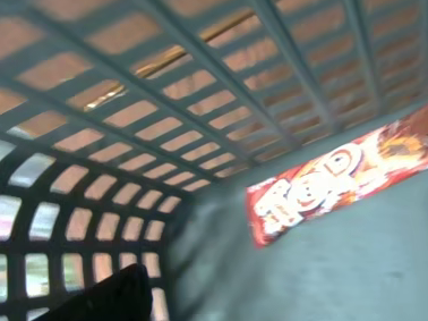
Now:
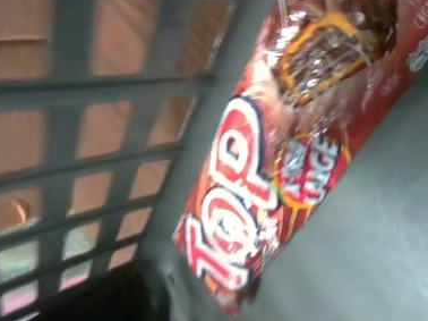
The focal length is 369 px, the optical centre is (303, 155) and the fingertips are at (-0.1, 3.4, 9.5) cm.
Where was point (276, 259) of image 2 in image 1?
[311, 222]
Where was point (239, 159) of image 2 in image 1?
[340, 166]
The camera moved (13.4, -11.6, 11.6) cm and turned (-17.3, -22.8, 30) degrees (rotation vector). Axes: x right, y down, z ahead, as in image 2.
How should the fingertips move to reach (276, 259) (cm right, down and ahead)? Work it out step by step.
Same point in image 1: (311, 222)
Lens distortion: small
Corrected for the turn = (311, 222) rotated by (17.3, 22.8, -30) degrees = (468, 59)
Shift in y = 59 − 259 = -200 px
Pixels from centre = 59 − 155 = -96 px
Depth = (focal length × move down − pixels from centre × move ahead) ÷ shift = (369 × (-11.6) − (-96) × 11.6) ÷ (-200) = (-4280.4 − (-1113.6)) ÷ (-200) = -3166.8 ÷ (-200) = 15.8 cm
Right of the camera = (x − centre x) × depth ÷ focal length = (276 − 303) × 15.8 ÷ 369 = -1.2 cm
Down from the camera = (y − centre y) × depth ÷ focal length = (259 − 155) × 15.8 ÷ 369 = 4.5 cm
From the fingertips = (right, down, depth) − fingertips = (-1.2, 4.5, 15.8) − (-0.1, 3.4, 9.5) = (-1.1, 1.1, 6.3) cm
Between the fingers? no
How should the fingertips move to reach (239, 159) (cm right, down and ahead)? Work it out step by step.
Same point in image 1: (340, 166)
Lens distortion: small
Corrected for the turn = (340, 166) rotated by (17.3, 22.8, -30) degrees = (471, -18)
Shift in x = 471 − 239 = 232 px
Pixels from centre = 471 − 303 = 168 px
Depth = (focal length × move right − pixels from centre × move ahead) ÷ shift = (369 × 13.4 − 168 × 11.6) ÷ 232 = (4944.6 − 1948.8) ÷ 232 = 2995.8 ÷ 232 = 12.9 cm
Right of the camera = (x − centre x) × depth ÷ focal length = (239 − 303) × 12.9 ÷ 369 = -2.2 cm
Down from the camera = (y − centre y) × depth ÷ focal length = (159 − 155) × 12.9 ÷ 369 = 0.1 cm
From the fingertips = (right, down, depth) − fingertips = (-2.2, 0.1, 12.9) − (-0.1, 3.4, 9.5) = (-2.1, -3.3, 3.4) cm
Between the fingers? no
